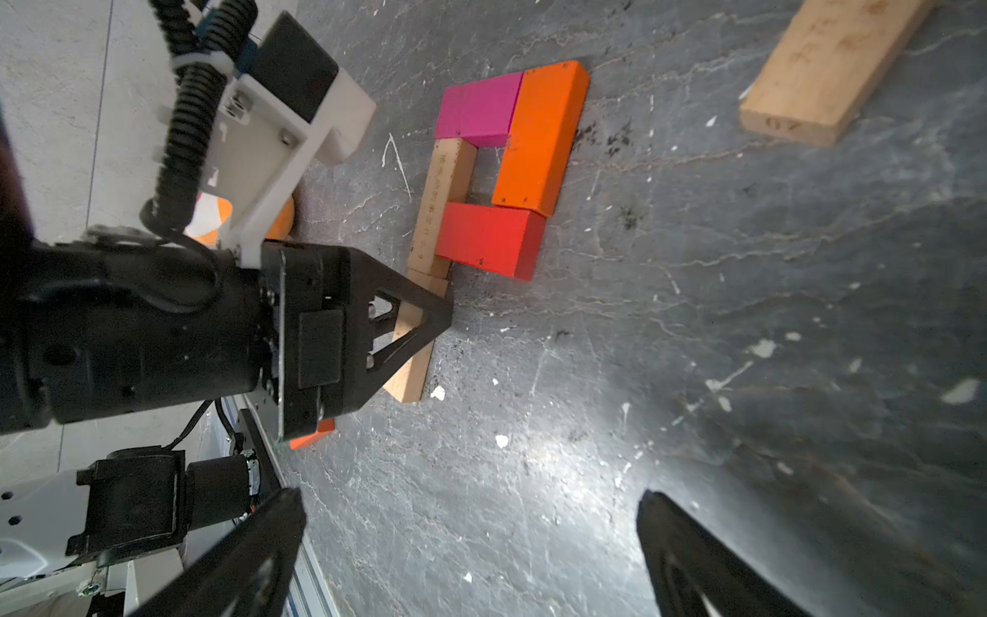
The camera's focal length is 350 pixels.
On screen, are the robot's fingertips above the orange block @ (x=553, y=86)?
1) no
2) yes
1
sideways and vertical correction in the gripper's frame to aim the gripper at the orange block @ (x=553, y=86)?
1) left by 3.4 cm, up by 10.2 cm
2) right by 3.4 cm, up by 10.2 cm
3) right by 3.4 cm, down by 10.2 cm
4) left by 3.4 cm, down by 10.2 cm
2
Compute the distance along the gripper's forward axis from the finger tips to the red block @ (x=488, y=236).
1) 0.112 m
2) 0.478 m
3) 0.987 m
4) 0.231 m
1
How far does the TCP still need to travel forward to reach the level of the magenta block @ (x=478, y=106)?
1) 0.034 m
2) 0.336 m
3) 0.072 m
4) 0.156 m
4
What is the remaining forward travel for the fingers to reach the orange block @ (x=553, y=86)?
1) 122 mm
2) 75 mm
1
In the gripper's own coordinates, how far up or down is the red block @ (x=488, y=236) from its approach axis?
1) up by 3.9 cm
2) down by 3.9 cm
1
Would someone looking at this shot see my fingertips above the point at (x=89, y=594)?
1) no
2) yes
2
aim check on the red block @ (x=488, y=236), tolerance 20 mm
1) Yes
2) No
2
